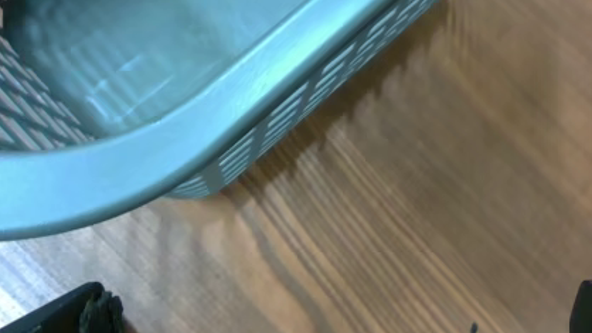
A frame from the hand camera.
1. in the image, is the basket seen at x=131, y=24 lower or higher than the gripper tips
higher
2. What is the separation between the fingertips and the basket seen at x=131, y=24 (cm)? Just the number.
36.5
